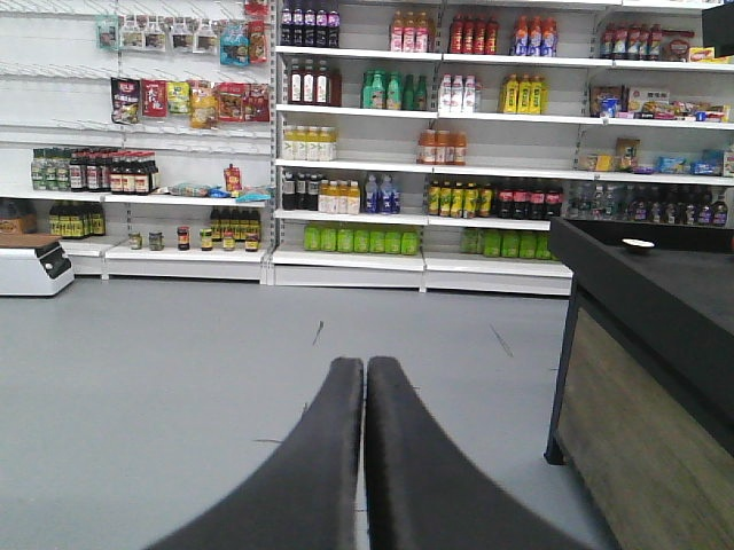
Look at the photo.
**Question:** The small white dish at (637, 243) closer than the dark counter at (642, 379)?
**Answer:** No.

**Question:** What is the depth value of the surface at (528, 429), in m?
**Answer:** 1.92 meters.

**Question:** At what distance from the camera does the surface at (539, 130) appear, in m?
**Answer:** 3.40 meters.

**Question:** Camera distance of the surface at (459, 109), in m?
**Answer:** 3.15 meters.

**Question:** What is the distance between the camera and the surface at (158, 18), in m?
**Answer:** 3.26 meters.

**Question:** Depth to the surface at (154, 83), please. Report lengths in m.
**Answer:** 3.34 meters.

